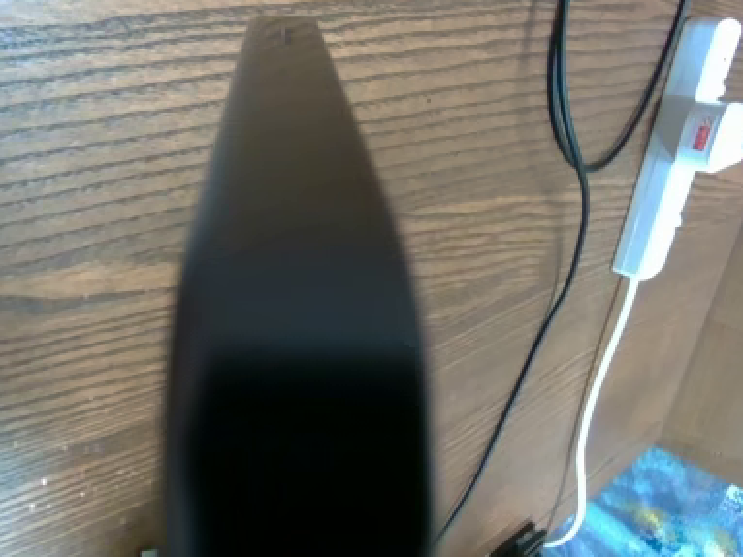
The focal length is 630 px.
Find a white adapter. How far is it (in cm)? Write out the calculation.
Position in the image: (703, 127)
Opposite edges: (664, 262), (735, 22)
Span in the image = √((735 - 664)² + (262 - 22)²) = 250 px
True span ≈ 19.3 cm
Distance = focal length × true span / span in the image = 630 × 19.3 / 250 = 48.6 cm
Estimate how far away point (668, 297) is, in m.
0.697
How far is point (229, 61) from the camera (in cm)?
22.4
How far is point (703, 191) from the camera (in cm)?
64.2
